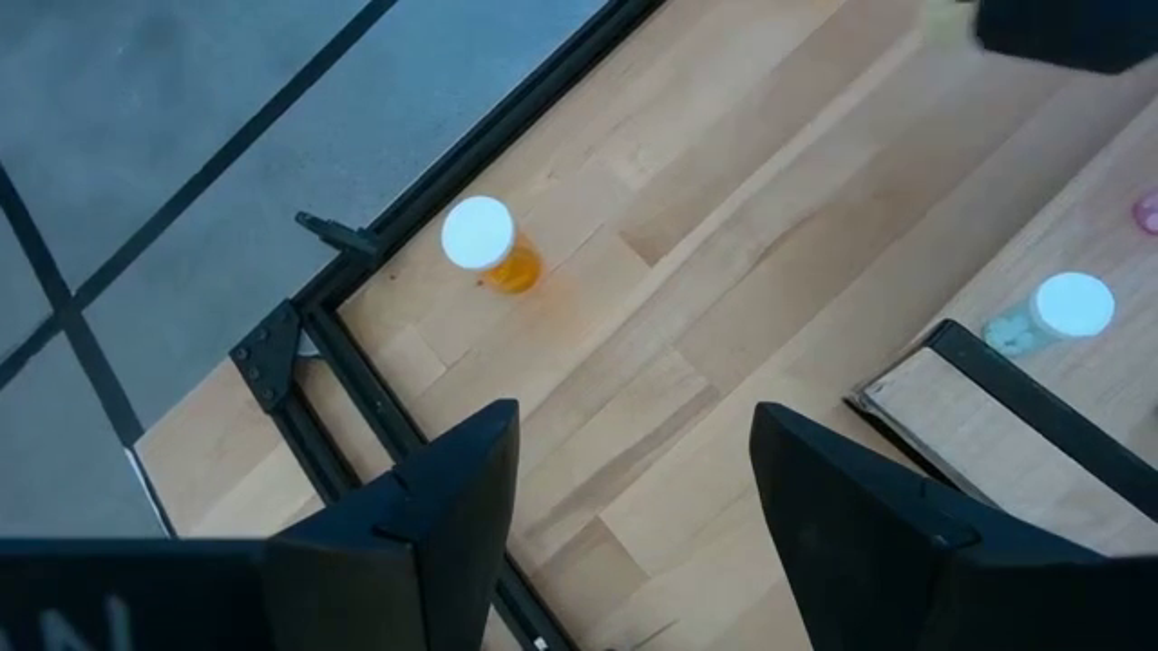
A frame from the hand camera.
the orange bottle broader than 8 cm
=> no
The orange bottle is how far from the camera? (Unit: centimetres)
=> 34.4 cm
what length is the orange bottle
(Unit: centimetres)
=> 7.2 cm
